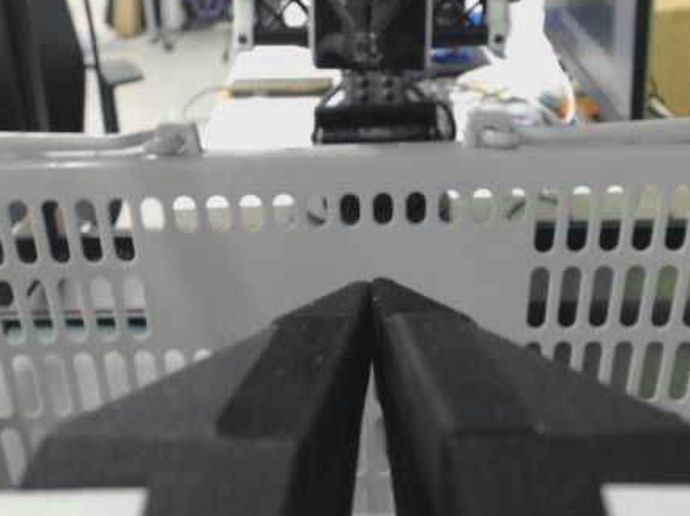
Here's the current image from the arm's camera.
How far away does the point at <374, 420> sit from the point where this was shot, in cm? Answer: Close to 44.2 cm.
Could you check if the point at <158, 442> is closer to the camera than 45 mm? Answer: No.
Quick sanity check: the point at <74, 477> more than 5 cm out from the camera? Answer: Yes.
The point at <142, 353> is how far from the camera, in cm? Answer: Roughly 44.2 cm.
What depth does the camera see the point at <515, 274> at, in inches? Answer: 16.8 in or so.
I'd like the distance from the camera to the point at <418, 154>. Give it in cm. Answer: 40.2 cm, roughly.
